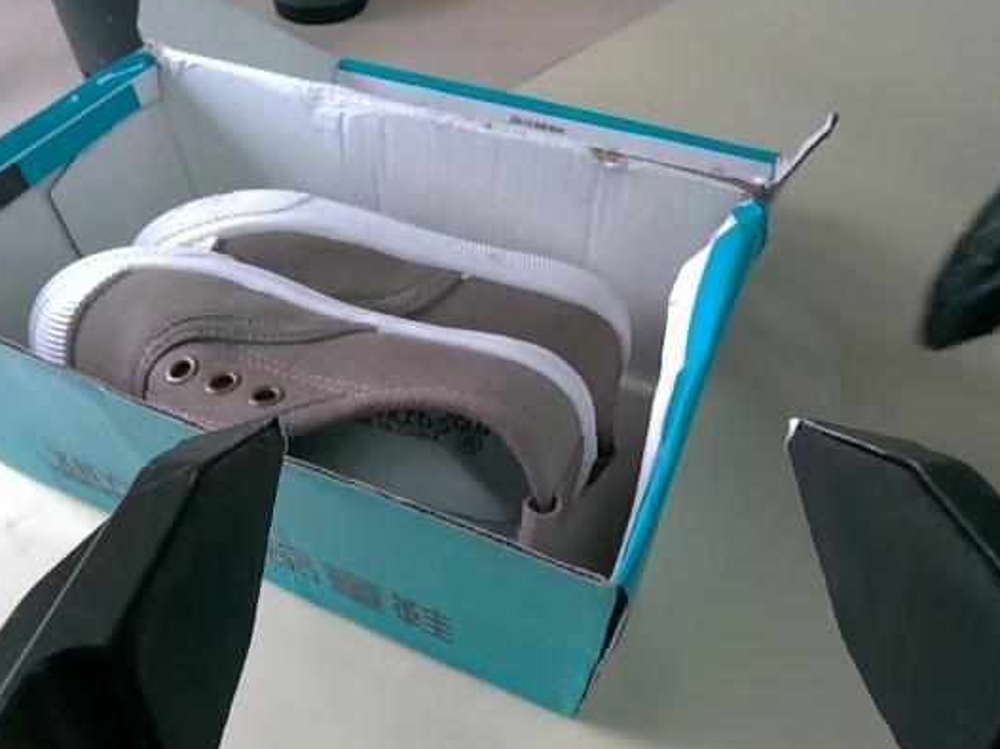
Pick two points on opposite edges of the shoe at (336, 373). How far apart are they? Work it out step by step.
Actual size ≈ 15.4 cm
Edge pixels: (61, 271), (593, 468)
Size in the image = √((593 − 61)² + (468 − 271)²) = 567 px
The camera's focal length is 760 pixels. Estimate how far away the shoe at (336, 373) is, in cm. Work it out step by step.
Distance from the camera = focal length × actual size / size in the image = 760 × 15.4 / 567 = 20.6 cm
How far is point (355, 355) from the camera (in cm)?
19.2
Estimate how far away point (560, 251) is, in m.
0.248
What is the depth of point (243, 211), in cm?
23.2
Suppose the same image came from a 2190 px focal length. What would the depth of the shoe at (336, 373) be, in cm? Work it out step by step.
Distance from the camera = focal length × actual size / size in the image = 2190 × 15.4 / 567 = 59.5 cm
